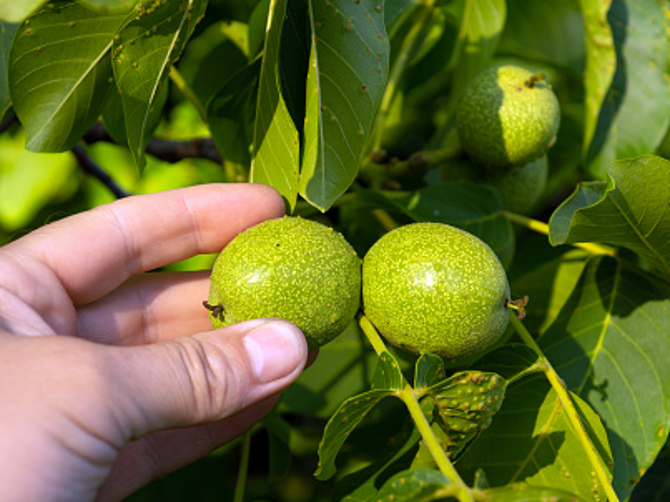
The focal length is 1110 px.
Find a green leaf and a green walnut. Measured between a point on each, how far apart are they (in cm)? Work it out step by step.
Green leaf: at (620, 361), depth ≈ 34.6 cm
Green walnut: at (288, 278), depth ≈ 30.1 cm
Gap in the image plane ≈ 10.6 cm
Depth gap = 34.6 - 30.1 = 4.5 cm
Straight-line distance = √(gap in the image plane² + depth gap²) = √(10.6² + 4.5²) = 11.5 cm
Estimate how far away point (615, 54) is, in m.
0.39
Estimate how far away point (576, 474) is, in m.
0.31
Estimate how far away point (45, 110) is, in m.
0.33
